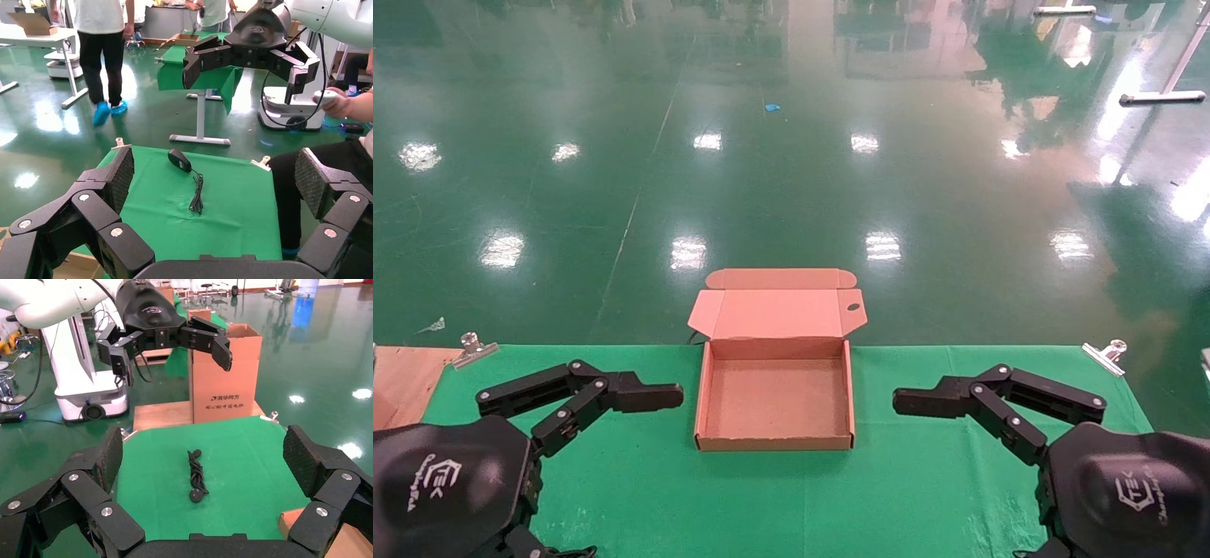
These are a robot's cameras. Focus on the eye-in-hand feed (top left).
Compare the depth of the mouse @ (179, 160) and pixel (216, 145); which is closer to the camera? The mouse @ (179, 160), I think.
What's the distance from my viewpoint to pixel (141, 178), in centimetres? That's 80.8 cm.
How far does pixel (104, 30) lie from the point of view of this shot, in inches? 77.0 in, roughly.
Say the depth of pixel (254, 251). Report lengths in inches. Depth: 23.1 in.
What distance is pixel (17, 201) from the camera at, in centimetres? Looks like 161.8 cm.
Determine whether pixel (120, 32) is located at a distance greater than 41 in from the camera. yes
